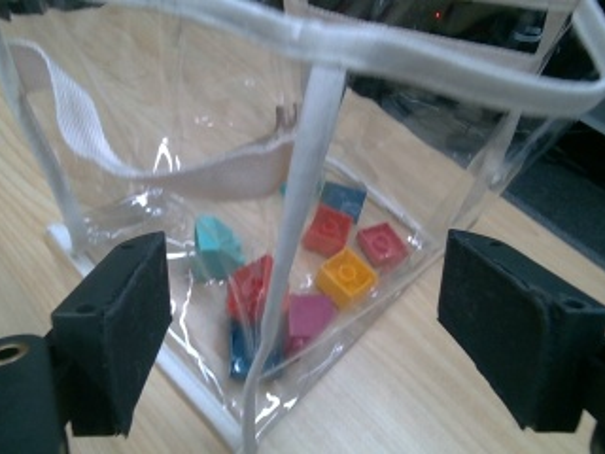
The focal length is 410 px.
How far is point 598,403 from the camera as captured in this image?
6.8cm

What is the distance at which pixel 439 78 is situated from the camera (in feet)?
0.39

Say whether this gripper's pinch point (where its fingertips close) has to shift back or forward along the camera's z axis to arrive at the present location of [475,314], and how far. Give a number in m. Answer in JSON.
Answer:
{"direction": "back", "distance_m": 0.025}

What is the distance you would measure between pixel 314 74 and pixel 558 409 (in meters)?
0.09

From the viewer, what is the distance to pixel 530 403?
72 millimetres

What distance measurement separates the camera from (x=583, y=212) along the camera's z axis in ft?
5.50

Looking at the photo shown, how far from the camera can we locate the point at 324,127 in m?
0.12

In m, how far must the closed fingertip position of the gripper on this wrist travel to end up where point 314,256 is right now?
0.21

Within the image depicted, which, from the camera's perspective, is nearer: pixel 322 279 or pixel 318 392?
pixel 318 392

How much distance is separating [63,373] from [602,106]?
6.495 ft

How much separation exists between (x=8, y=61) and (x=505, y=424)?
355 millimetres

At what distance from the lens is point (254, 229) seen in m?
0.33

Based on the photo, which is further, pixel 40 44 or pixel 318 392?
pixel 318 392

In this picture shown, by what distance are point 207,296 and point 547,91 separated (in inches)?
8.72

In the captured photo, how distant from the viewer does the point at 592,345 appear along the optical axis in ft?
0.22

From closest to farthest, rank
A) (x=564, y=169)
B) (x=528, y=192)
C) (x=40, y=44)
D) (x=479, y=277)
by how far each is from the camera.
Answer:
(x=479, y=277) → (x=40, y=44) → (x=528, y=192) → (x=564, y=169)

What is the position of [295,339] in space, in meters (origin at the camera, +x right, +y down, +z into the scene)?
(-0.004, 0.067, 0.245)

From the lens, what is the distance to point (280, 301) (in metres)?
0.15

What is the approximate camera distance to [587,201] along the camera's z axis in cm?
174.0

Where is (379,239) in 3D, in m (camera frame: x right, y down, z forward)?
(0.063, 0.010, 0.349)

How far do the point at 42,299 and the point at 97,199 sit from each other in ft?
0.30

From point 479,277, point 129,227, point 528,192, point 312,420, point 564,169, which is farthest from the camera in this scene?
point 564,169

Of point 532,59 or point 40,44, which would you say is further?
point 532,59

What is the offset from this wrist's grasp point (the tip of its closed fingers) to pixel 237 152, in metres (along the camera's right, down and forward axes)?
(-0.022, -0.032, 0.027)

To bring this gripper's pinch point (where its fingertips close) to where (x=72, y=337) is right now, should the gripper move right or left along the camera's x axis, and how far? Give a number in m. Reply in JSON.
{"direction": "left", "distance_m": 0.035}

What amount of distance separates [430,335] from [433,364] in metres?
0.02

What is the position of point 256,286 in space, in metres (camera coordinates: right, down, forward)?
(-0.030, 0.039, 0.266)
